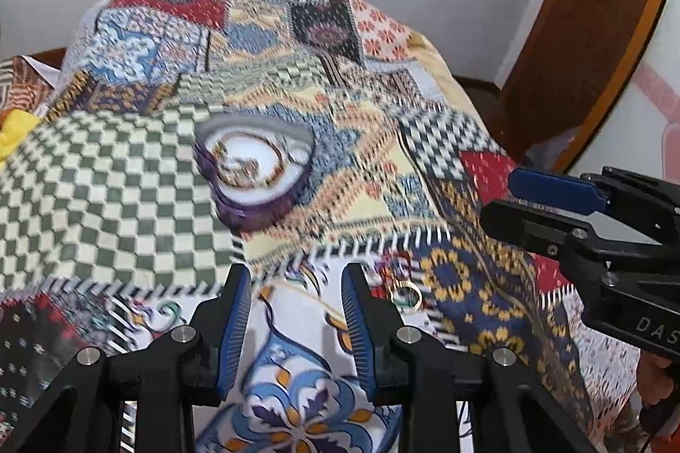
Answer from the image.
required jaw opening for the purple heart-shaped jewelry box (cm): 9.0
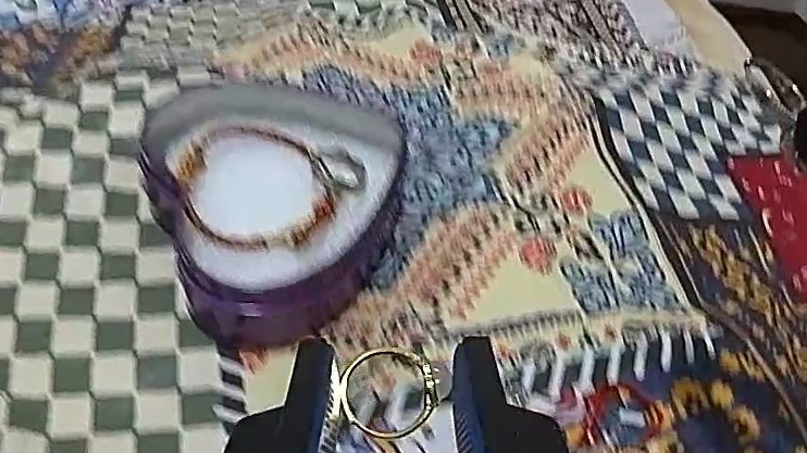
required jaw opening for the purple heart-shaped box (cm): 8.8
